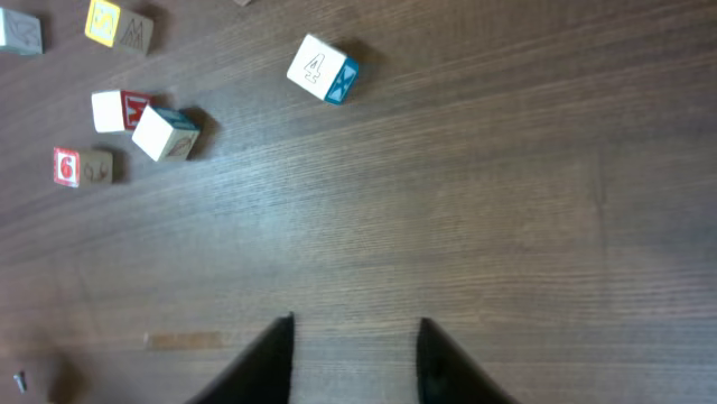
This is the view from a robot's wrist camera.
Operator: Counting objects from the left edge of the photo, would the block at (322, 71) be counted before the cube at (83, 167)?
Robot: No.
Operator: If a scanner read the photo column by column starting from the right, which would it reach first: the cube at (83, 167) or the block at (322, 71)?
Robot: The block.
Operator: If you swept your eyes up from the bottom edge of the picture, which of the cube at (83, 167) or the block at (322, 71) would you come to first?
Robot: The cube.
